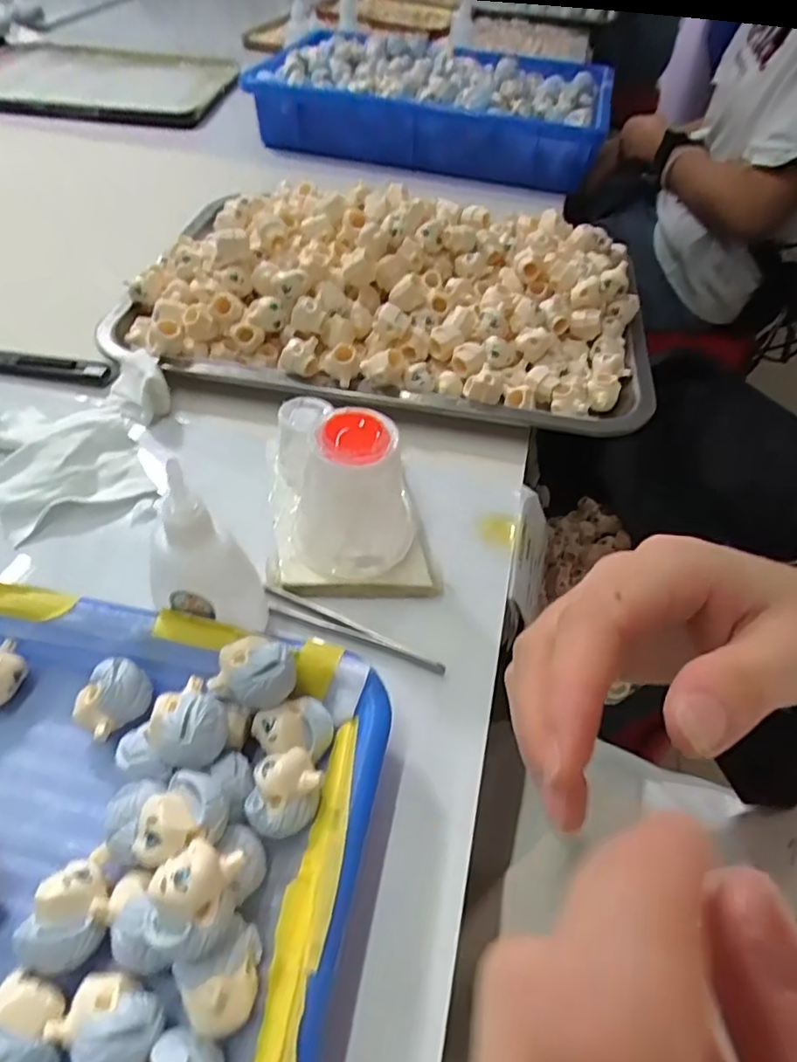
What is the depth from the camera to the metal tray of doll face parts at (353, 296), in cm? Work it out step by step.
Edges: (129, 286), (650, 362)
Real size across the line of sight ≈ 36.5 cm
Apparent size = √((650 − 129)² + (362 − 286)²) = 527 px
Focal length ≈ 610 px
Distance = focal length × real size ÷ apparent size = 610 × 36.5 ÷ 527 = 42.2 cm
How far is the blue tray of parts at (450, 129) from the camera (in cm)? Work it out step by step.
Edges: (241, 87), (607, 134)
Real size across the line of sight ≈ 39.0 cm
Apparent size = √((607 − 241)² + (134 − 87)²) = 369 px
Distance = focal length × real size ÷ apparent size = 610 × 39.0 ÷ 369 = 64.5 cm
